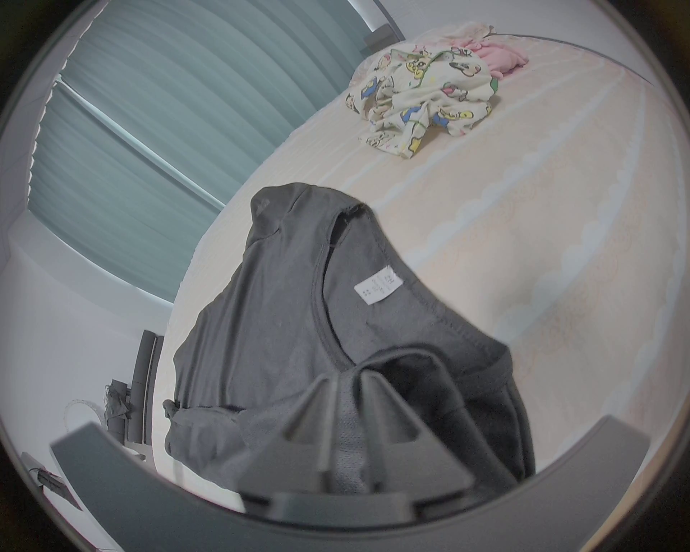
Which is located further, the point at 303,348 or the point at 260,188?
the point at 260,188

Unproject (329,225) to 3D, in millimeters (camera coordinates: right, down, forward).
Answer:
(-15, -52, 186)

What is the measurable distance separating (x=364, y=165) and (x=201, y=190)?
1.626 m

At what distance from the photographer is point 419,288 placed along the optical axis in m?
0.119

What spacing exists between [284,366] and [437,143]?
0.282 m

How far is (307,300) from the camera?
0.171 metres

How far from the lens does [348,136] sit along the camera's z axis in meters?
0.327

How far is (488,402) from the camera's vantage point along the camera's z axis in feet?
0.213

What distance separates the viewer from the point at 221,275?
393 mm

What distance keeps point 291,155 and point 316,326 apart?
0.613 m

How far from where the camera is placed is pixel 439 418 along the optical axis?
6.9cm

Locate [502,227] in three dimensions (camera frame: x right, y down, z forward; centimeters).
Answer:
(10.7, -3.3, 10.1)

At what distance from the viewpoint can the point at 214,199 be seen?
1.293 metres

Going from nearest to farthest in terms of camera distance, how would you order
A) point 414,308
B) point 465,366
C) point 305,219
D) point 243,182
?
point 465,366
point 414,308
point 305,219
point 243,182

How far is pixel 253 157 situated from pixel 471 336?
5.349 feet

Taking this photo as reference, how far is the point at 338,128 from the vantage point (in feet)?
1.318

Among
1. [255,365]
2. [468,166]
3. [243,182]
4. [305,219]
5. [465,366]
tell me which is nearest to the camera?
[465,366]

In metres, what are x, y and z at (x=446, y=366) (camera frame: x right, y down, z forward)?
(0.054, 0.048, 0.086)

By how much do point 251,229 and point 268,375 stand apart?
256mm

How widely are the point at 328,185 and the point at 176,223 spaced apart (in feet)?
6.036

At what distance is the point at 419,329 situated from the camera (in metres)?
0.106

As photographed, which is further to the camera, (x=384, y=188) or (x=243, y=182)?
(x=243, y=182)

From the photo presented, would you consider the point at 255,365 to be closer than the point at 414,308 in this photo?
No
